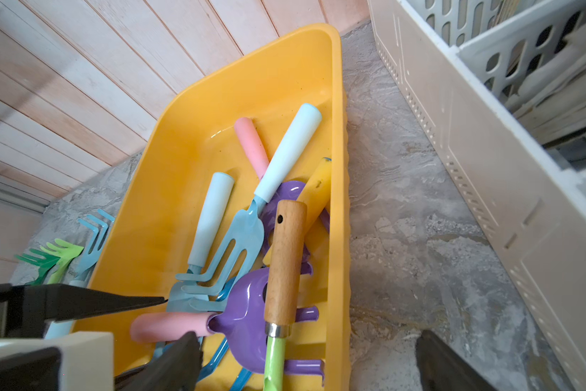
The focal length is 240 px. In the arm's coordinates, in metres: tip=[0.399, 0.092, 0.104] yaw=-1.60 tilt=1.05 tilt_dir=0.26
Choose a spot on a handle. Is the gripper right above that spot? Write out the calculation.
Handle: pixel (306, 121)
Going straight down, the gripper lands at: (330, 346)
Offset right in the image ≈ -0.036 m
Offset up in the image ≈ 0.196 m
Image right, in the arm's axes = (cos(yaw), sin(yaw)) = (cos(-1.60), sin(-1.60)) = (-0.029, -1.000)
Image up, in the arm's axes = (-sin(yaw), cos(yaw)) = (1.000, -0.029)
Move = offset right × image right + offset up × image up = -0.036 × (-0.029, -1.000) + 0.196 × (1.000, -0.029) = (0.197, 0.030) m
New position = tip + move = (0.399, 0.092) + (0.197, 0.030) = (0.596, 0.122) m
Distance to move = √(0.197² + 0.030²) = 0.199 m
Lined up (within 0.02 m)? 0.199 ≥ 0.02, so no
